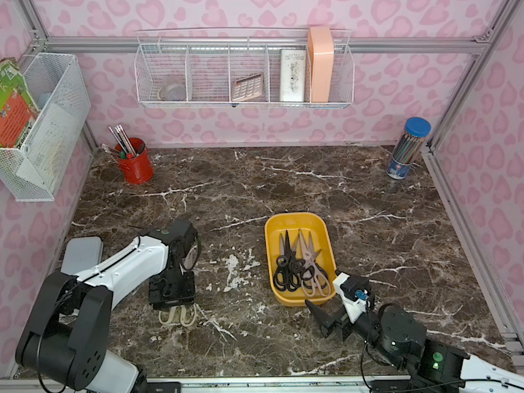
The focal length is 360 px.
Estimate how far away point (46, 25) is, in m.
0.939
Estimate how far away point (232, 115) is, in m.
1.184
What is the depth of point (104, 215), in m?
1.061
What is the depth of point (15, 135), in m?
0.776
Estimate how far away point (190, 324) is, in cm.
85.2
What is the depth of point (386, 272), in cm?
93.7
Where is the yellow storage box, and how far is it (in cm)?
(301, 260), 93.6 cm
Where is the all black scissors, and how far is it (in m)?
(289, 267), 0.916 m
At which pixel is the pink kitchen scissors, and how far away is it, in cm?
(313, 274), 90.7 cm
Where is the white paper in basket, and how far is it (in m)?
(51, 134), 0.871 m
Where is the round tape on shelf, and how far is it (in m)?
(169, 91), 0.945 m
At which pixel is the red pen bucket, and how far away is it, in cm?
(138, 170), 115.2 cm
